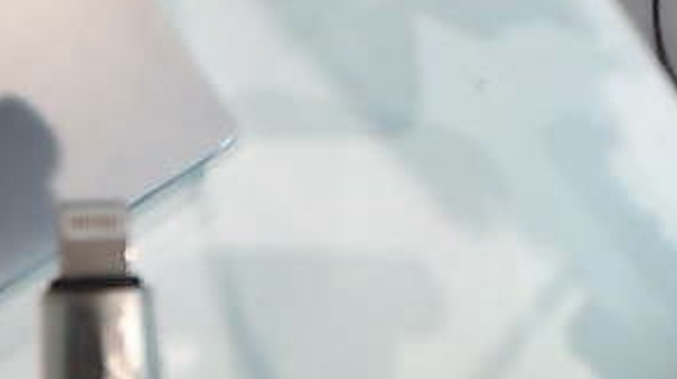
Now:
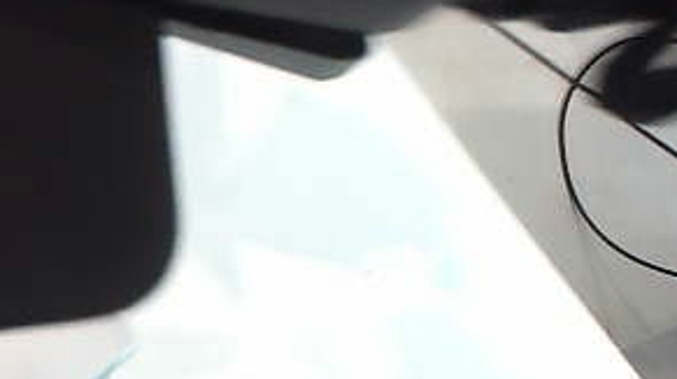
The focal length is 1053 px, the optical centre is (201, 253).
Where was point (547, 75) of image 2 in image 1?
out of view
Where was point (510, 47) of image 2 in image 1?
out of view
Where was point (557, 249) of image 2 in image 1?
hidden
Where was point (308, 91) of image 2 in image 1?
out of view
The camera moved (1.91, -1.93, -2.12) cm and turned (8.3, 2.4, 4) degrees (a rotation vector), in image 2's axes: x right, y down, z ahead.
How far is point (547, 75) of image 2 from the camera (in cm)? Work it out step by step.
Match in image 1: out of view, so can't triangulate
Depth by eye ~ 156.1 cm
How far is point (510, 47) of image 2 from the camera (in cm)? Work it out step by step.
Match in image 1: out of view, so can't triangulate
Depth by eye ~ 155.1 cm
